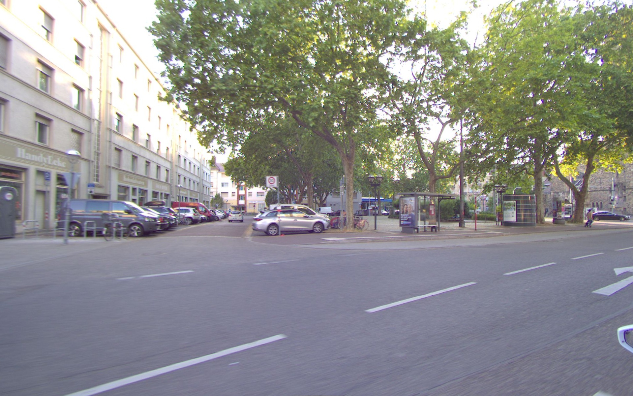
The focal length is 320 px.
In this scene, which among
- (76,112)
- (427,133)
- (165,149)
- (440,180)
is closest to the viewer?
(76,112)

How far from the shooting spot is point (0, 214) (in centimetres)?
1458

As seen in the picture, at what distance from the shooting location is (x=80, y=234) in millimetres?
16281

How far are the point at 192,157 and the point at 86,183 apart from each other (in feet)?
127

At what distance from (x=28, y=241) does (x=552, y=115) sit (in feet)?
83.4

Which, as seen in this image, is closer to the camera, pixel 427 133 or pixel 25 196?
pixel 25 196

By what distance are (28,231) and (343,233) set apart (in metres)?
16.8

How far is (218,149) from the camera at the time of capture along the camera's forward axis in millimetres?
30458

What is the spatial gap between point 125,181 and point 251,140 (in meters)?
13.6

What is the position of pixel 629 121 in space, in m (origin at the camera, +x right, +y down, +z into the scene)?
(26.32, -6.41, 27.51)

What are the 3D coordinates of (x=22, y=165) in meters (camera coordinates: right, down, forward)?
(-16.19, -1.83, 17.74)

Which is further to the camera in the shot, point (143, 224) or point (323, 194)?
point (323, 194)

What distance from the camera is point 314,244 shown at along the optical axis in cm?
1219

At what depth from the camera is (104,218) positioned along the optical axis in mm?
14874

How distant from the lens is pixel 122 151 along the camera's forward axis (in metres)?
30.4

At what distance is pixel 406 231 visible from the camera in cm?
1770

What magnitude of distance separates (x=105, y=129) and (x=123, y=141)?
347cm

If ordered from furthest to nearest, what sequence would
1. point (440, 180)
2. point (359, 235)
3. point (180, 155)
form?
point (440, 180) > point (180, 155) > point (359, 235)

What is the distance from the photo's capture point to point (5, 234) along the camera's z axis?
15129mm

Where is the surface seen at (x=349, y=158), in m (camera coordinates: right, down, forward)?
(2.02, -2.63, 21.35)

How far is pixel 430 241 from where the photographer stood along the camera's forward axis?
554 inches

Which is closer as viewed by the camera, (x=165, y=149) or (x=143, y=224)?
(x=143, y=224)

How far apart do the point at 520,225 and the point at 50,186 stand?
33.5 meters
